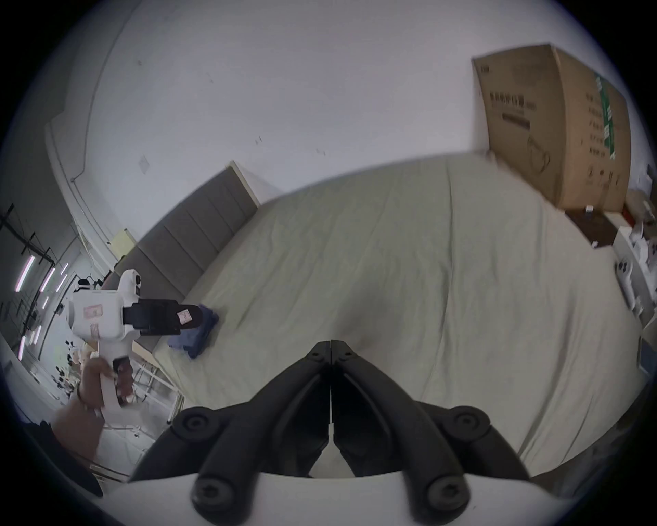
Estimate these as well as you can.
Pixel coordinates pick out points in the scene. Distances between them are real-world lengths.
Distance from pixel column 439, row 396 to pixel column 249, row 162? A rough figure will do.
1.41 metres

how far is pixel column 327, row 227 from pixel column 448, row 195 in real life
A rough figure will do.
0.43 metres

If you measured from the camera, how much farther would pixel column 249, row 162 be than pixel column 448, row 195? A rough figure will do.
0.57 metres

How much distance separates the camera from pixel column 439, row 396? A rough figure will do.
0.21 metres

